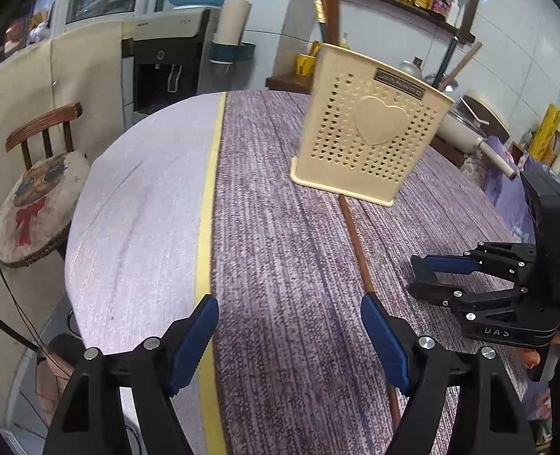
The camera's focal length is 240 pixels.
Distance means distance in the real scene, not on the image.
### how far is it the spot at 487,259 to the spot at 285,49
0.963 m

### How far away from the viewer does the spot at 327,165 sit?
0.239 m

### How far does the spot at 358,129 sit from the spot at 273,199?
0.109 m

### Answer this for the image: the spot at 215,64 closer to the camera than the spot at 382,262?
No

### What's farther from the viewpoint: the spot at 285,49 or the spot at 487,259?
The spot at 285,49

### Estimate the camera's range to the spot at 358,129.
0.202 m

